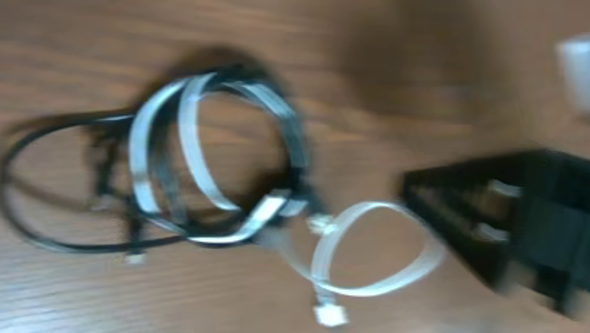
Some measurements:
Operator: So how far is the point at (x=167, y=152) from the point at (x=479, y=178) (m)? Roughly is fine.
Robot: About 0.18 m apart.
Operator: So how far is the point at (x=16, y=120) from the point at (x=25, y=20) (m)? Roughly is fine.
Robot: About 0.05 m apart.
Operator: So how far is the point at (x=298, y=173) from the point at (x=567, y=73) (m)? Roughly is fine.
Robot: About 0.41 m apart.
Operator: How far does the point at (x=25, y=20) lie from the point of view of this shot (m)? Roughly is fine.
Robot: Approximately 0.25 m.
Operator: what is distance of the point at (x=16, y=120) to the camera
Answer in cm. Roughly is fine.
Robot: Depth: 24 cm.
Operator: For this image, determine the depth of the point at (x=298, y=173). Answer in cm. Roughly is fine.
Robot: I'd estimate 33 cm.
